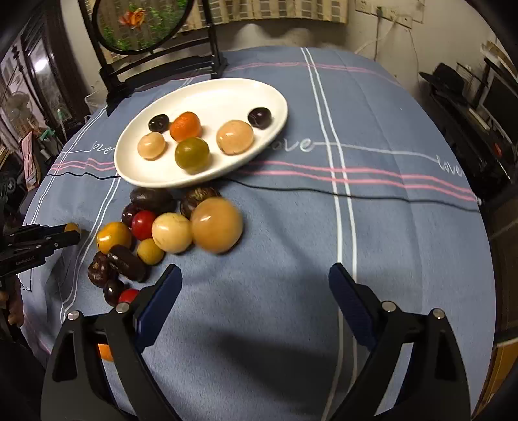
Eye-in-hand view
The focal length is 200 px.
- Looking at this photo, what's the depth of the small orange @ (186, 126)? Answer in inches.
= 9.0
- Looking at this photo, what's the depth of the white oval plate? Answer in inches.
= 11.8
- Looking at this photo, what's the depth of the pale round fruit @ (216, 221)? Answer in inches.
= 6.0
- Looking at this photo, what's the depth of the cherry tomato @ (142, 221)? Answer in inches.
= 6.8
